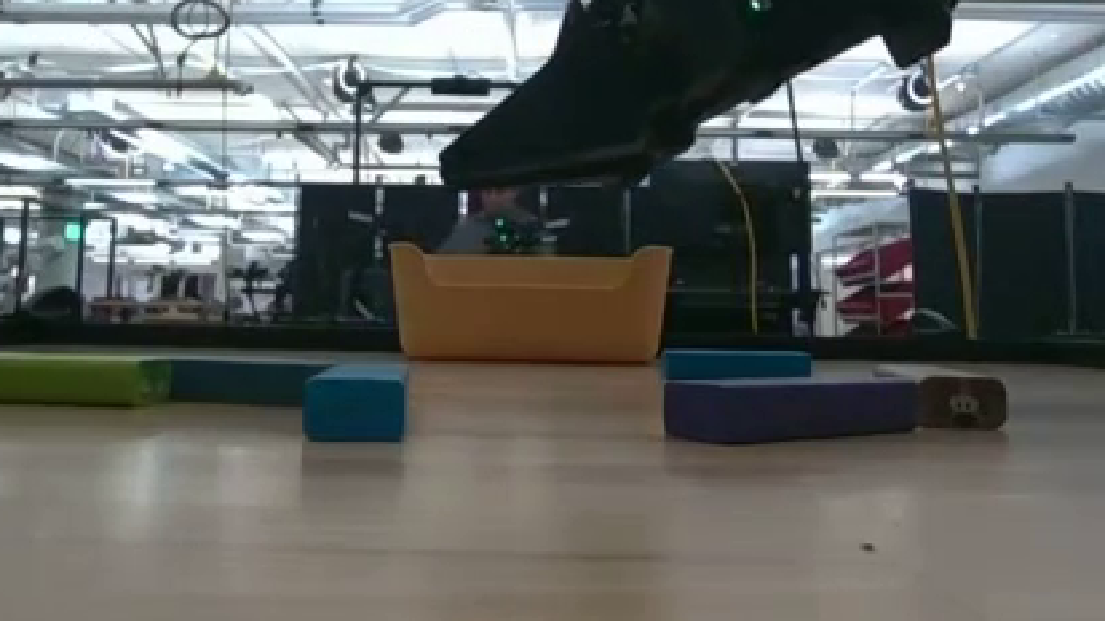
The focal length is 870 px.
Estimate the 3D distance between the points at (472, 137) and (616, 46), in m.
0.07
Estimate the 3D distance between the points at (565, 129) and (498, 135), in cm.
2.6
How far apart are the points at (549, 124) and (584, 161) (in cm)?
4.4
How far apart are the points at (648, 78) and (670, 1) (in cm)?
4.9
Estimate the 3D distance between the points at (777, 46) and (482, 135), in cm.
12.0
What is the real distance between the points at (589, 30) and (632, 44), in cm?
1.6
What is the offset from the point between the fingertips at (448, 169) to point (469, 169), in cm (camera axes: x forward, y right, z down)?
-1.6, 0.9, 0.1
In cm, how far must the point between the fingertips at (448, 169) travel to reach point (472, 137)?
2.2
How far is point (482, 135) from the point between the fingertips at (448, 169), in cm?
2.5
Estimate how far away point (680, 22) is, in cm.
26.8
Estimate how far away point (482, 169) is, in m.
0.34
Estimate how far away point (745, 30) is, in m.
0.27
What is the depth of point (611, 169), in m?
0.37
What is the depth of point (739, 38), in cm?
27.0
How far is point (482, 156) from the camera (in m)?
0.34
